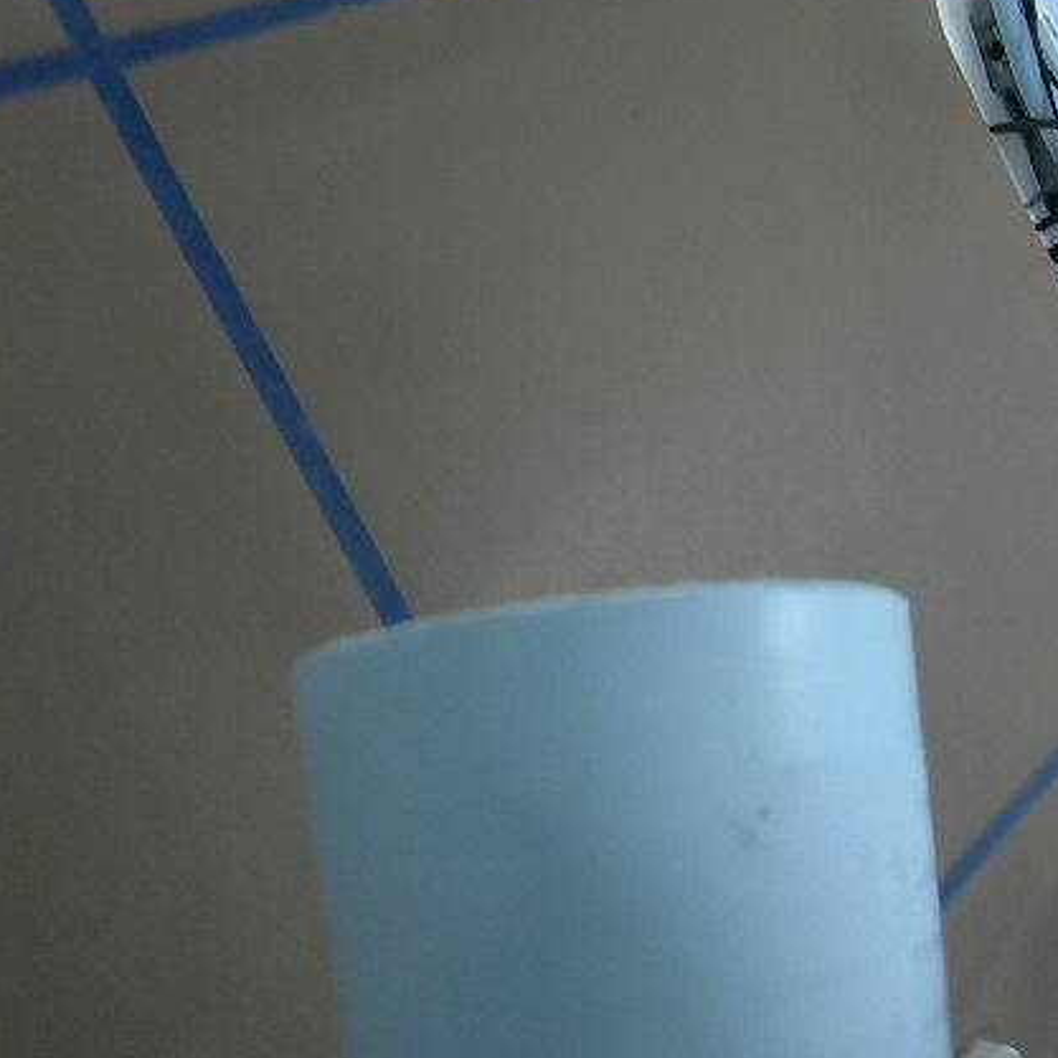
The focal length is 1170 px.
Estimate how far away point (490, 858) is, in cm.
9.1
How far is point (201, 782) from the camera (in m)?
0.313
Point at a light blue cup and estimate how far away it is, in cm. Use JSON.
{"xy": [627, 856], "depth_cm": 8.9}
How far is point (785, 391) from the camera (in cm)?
46.1
